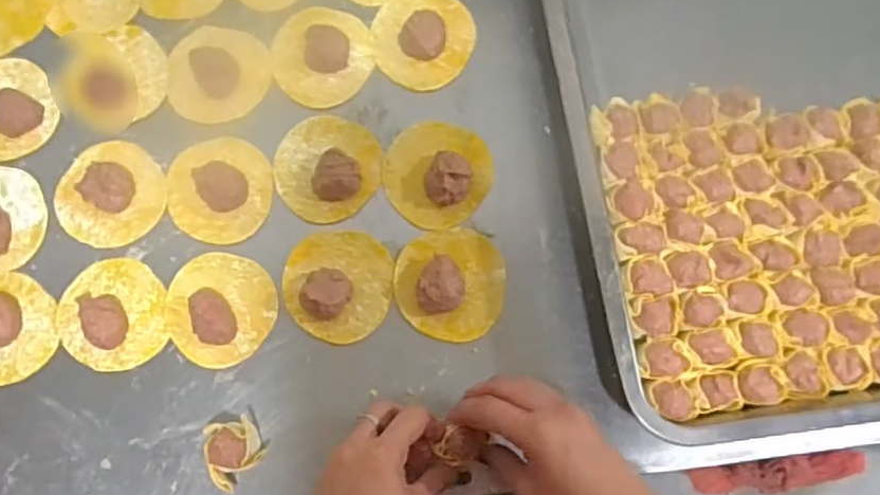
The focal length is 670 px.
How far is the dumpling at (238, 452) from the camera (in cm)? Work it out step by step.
Endpoints: (232, 418), (232, 493)
Physical span ≈ 5.1 cm
Apparent span = 493 − 418 = 75 px
Distance = focal length × physical span / apparent span = 670 × 5.1 / 75 = 45.6 cm
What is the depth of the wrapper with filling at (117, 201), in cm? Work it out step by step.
Endpoints: (54, 196), (166, 196)
Physical span ≈ 8.5 cm
Apparent span = 166 − 54 = 112 px
Distance = focal length × physical span / apparent span = 670 × 8.5 / 112 = 50.8 cm
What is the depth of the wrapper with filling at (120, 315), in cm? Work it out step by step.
Endpoints: (113, 258), (112, 373)
Physical span ≈ 8.4 cm
Apparent span = √((113 − 112)² + (373 − 258)²) = 115 px
Distance = focal length × physical span / apparent span = 670 × 8.4 / 115 = 48.9 cm
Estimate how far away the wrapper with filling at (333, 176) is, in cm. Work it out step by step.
Endpoints: (326, 115), (326, 225)
Physical span ≈ 8.3 cm
Apparent span = 225 − 115 = 110 px
Distance = focal length × physical span / apparent span = 670 × 8.3 / 110 = 50.6 cm
